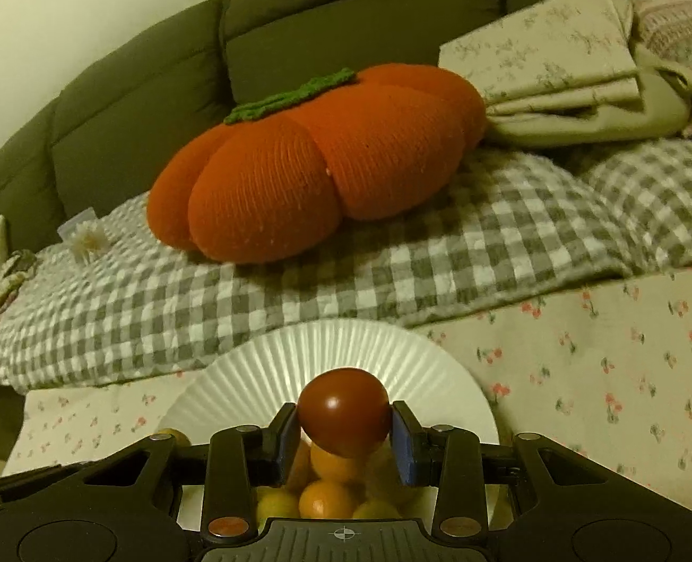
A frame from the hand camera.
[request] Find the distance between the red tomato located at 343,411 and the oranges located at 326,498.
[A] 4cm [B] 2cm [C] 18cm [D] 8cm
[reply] D
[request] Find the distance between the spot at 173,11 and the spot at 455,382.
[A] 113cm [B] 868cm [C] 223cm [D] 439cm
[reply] A
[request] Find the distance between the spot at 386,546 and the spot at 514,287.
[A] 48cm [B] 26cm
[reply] B
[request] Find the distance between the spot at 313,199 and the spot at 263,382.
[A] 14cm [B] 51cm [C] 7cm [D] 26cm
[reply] A
